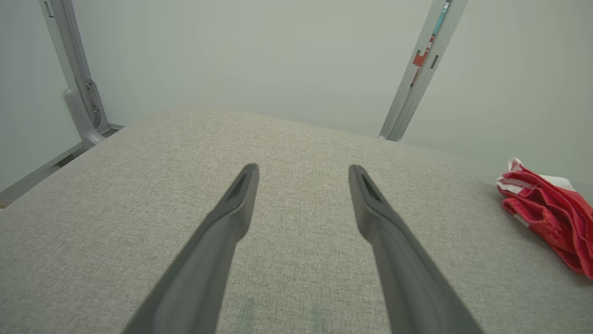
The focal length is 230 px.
(1) Using depth, how far is the point at (480,228) from the point at (448,167)?
A: 5.4 in
B: 8.0 in
Solution: A: 5.4 in
(2) Please report the distance between the lens and the point at (480,228).
A: 21.3 in
B: 9.8 in
C: 4.5 in
Solution: B: 9.8 in
(3) Estimate the camera's range to the point at (499,298).
A: 2.4 in
B: 7.2 in
C: 4.1 in
D: 12.6 in
Solution: B: 7.2 in
(4) Is the point at (105,321) more in the foreground than the point at (448,167)?
A: No
B: Yes
Solution: B: Yes
(5) How far away from the viewer does the point at (290,217) sit?
A: 80.7 in
B: 8.8 in
C: 18.3 in
D: 38.5 in
Solution: B: 8.8 in
(6) How much distance separates the camera from the point at (306,228)?
A: 8.5 in
B: 5.7 in
Solution: A: 8.5 in
(7) If I'm looking through this camera, how far away is the point at (433,92)?
A: 41.2 in
B: 25.2 in
Solution: B: 25.2 in
